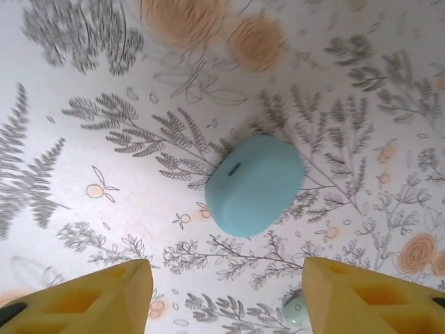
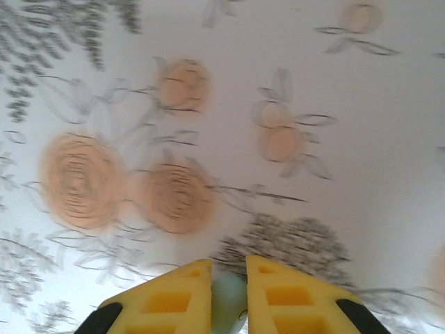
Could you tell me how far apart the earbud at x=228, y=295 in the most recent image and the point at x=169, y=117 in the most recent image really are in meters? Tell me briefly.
Roughly 0.063 m in a straight line.
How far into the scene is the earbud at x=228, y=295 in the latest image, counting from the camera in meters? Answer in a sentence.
That's 0.087 m.
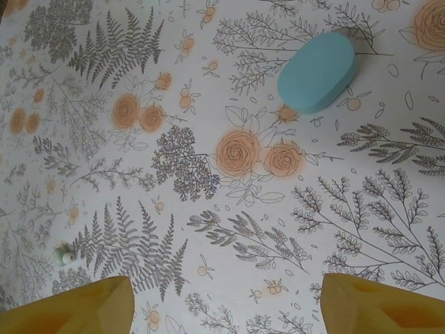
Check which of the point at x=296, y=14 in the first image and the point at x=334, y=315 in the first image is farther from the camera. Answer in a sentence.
The point at x=296, y=14 in the first image, it's more distant.
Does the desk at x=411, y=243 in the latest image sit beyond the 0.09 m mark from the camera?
yep
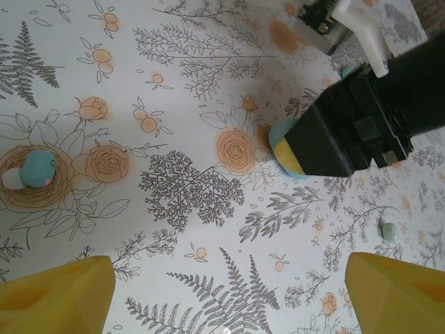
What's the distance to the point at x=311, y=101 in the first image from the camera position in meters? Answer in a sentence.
It's about 0.162 m away.
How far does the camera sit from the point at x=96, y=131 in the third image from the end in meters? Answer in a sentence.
Its depth is about 0.104 m.
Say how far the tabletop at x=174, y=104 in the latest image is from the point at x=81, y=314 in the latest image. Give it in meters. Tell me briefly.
Around 0.172 m.
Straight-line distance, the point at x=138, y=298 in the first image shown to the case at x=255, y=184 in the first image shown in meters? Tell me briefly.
Approximately 0.078 m.
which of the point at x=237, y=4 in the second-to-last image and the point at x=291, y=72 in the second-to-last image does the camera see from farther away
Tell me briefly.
The point at x=237, y=4 in the second-to-last image, by depth.
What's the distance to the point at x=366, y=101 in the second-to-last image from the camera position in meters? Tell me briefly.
Depth: 0.220 m.
